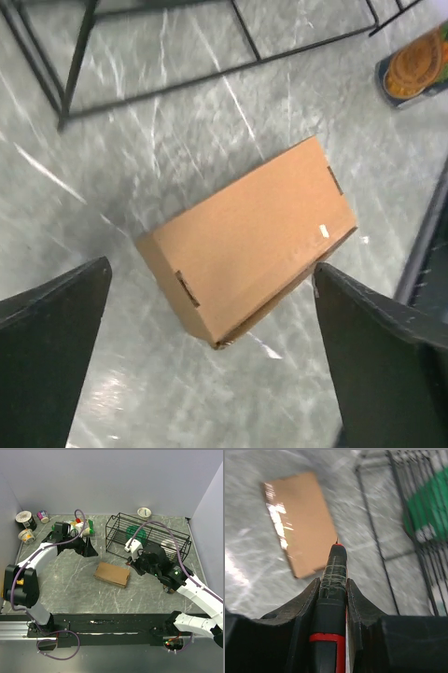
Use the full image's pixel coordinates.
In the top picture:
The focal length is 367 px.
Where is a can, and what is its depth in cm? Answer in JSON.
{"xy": [436, 56], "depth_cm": 40.7}
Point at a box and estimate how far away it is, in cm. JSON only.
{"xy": [249, 238], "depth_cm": 28.7}
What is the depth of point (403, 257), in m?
0.46
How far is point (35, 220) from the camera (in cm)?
26.5
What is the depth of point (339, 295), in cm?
11.6
